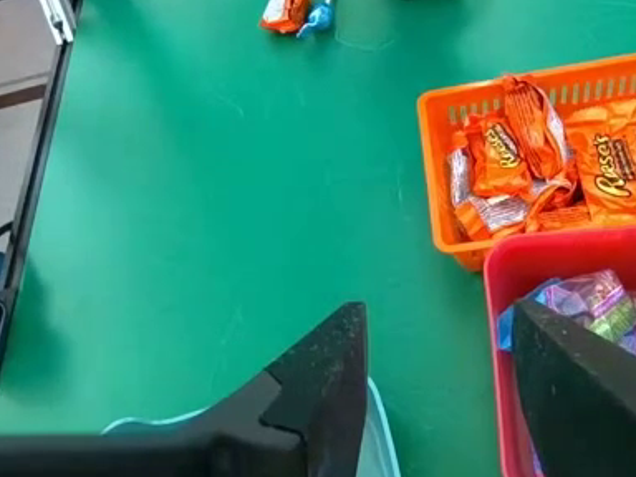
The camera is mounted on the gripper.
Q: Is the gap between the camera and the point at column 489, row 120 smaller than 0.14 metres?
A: no
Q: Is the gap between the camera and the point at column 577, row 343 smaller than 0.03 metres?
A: no
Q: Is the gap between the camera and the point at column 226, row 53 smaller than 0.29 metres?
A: no
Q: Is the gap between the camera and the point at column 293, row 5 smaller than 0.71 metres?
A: yes
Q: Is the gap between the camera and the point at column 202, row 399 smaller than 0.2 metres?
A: no
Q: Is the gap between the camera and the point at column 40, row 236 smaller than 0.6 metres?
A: yes
